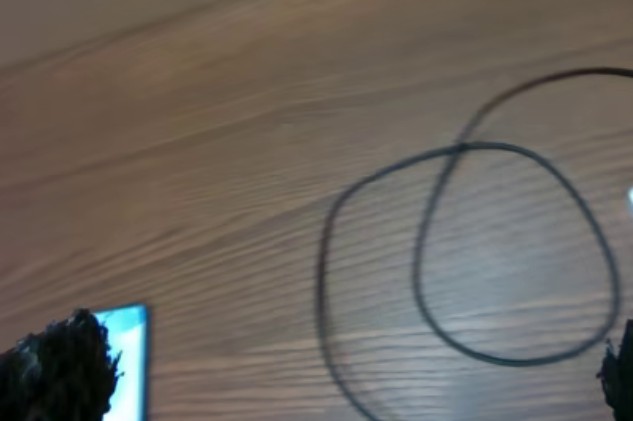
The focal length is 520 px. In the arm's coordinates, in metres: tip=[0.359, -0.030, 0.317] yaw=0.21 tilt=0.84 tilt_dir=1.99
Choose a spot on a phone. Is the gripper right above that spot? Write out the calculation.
Phone: at (126, 320)
Going straight down, the gripper lands at: (468, 357)
Offset right in the image: about -0.300 m
Offset up in the image: about 0.028 m
Image right, in the arm's axes = (cos(yaw), sin(yaw)) = (cos(0.21), sin(0.21)) = (0.978, 0.208)
Image up, in the arm's axes = (-sin(yaw), cos(yaw)) = (-0.208, 0.978)
Move = offset right * image right + offset up * image up = -0.300 * (0.978, 0.208) + 0.028 * (-0.208, 0.978) = (-0.299, -0.035) m
Target = tip + move = (0.359, -0.030) + (-0.299, -0.035) = (0.060, -0.065) m
Distance to move = sqrt((-0.299)^2 + (-0.035)^2) = 0.301 m
Lined up (within 0.02 m)? 0.301 >= 0.02, so no
